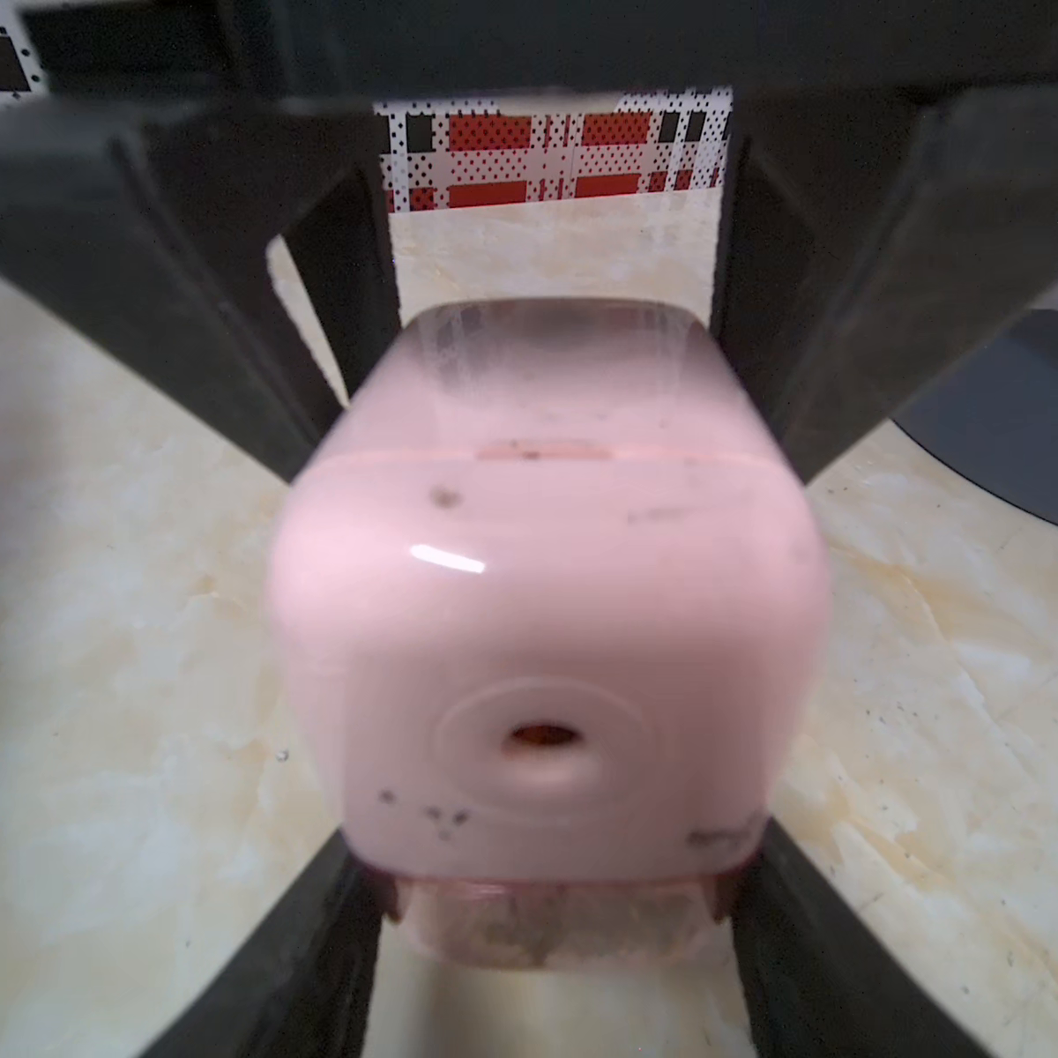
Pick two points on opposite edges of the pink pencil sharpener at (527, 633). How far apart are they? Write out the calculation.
True size ≈ 4.6 cm
Edges: (277, 633), (822, 633)
Apparent size = 822 - 277 = 545 px
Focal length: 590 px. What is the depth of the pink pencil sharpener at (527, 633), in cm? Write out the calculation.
Depth = focal length · true size / apparent size = 590 · 4.6 / 545 = 5.0 cm
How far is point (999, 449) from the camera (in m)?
0.25
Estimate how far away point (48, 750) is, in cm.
14.0
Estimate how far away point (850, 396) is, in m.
0.06
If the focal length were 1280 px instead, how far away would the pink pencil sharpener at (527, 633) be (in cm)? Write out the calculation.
Depth = focal length · true size / apparent size = 1280 · 4.6 / 545 = 10.8 cm
